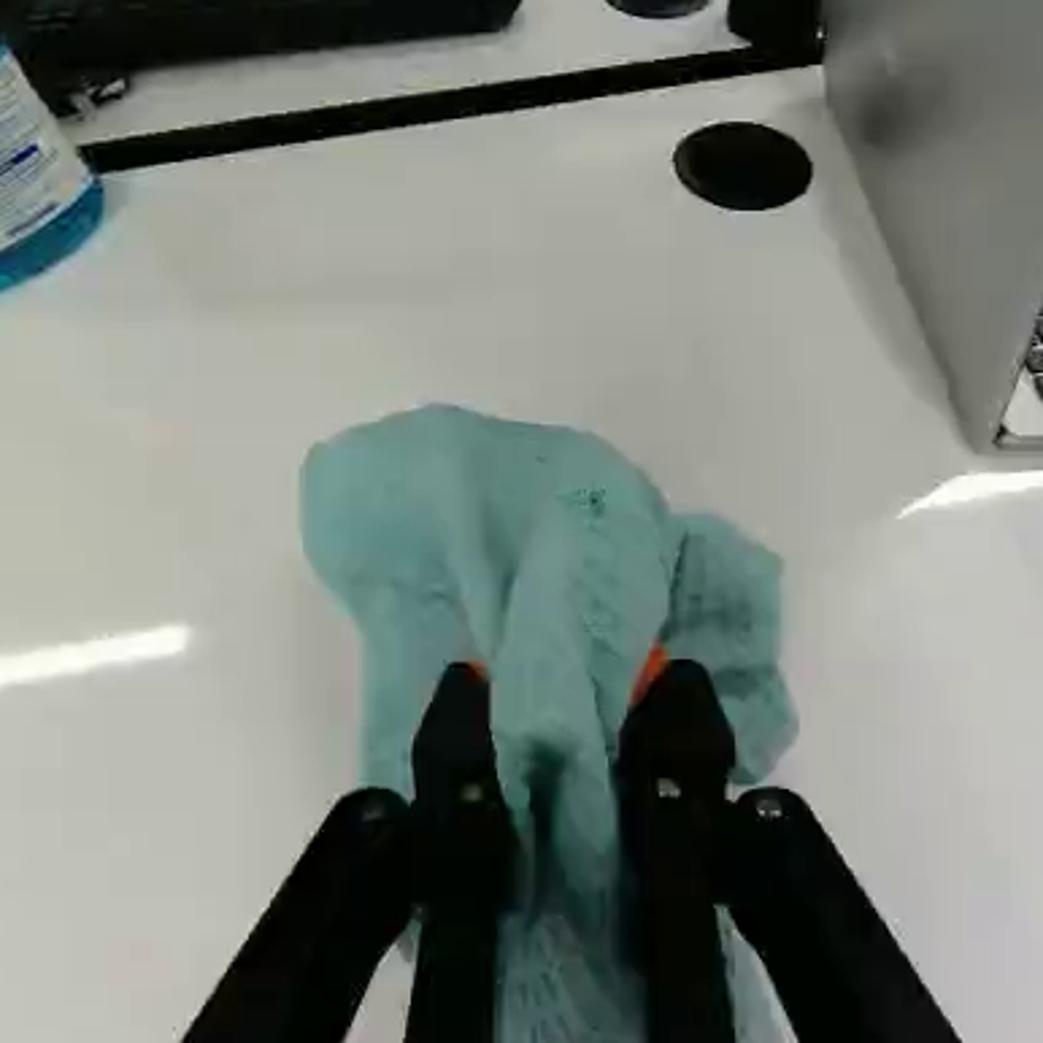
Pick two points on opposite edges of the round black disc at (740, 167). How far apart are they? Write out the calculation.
Actual size ≈ 8.9 cm
Edges: (674, 167), (811, 167)
Size in the image = 811 - 674 = 137 px
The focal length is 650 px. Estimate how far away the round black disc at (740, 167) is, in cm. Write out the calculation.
Depth = focal length · actual size / size in the image = 650 · 8.9 / 137 = 42.2 cm
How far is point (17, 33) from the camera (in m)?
0.431
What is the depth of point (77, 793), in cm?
25.0
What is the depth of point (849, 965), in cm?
9.5
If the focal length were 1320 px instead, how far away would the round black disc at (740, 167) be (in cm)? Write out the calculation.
Depth = focal length · actual size / size in the image = 1320 · 8.9 / 137 = 85.8 cm
